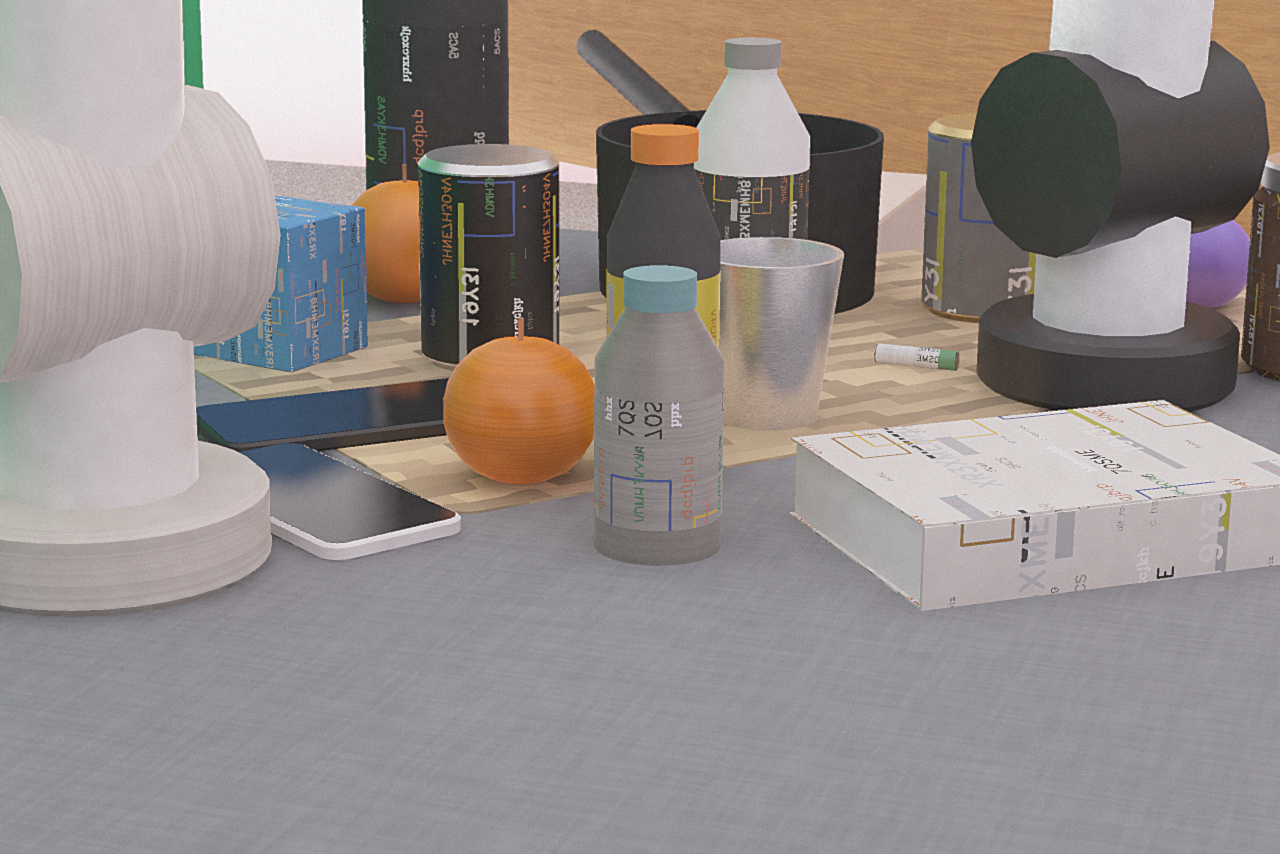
**So how far away from us is the phone at 344,507 in this picture?**
Estimated at 1.07 meters.

**What distance separates the battery at 917,357 from the camera?**
It's about 1.32 meters away.

**Estimate the camera's range to the can at 487,247.**
Depth: 1.28 meters.

**the camera and the bottle at 658,426 less than 1.5 meters apart?**
Yes

**Judging by depth only, is point 1274,250 nearer to the viewer than point 852,573?**
No

